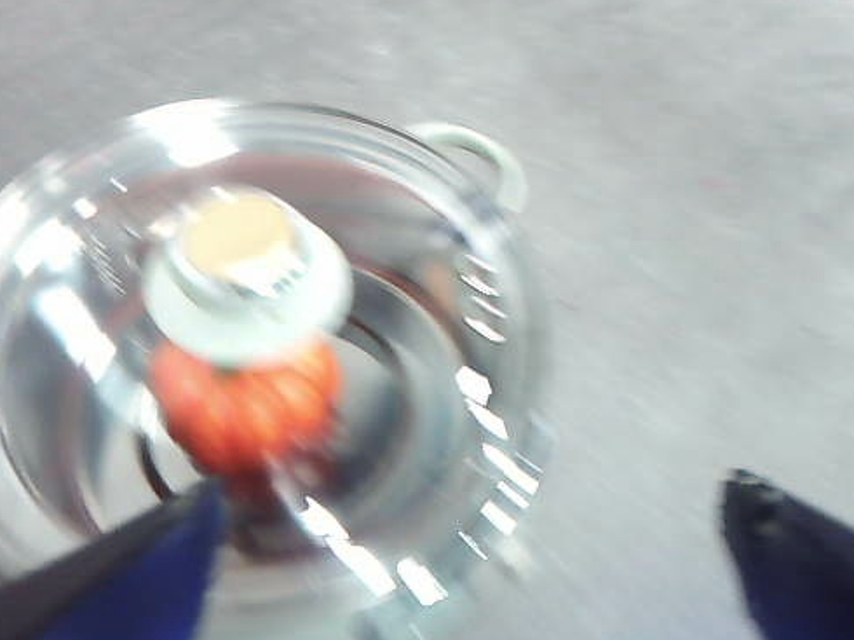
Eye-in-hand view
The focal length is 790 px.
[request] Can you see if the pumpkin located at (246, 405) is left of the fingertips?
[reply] yes
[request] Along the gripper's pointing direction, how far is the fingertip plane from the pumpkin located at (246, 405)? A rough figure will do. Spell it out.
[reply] seventeen centimetres
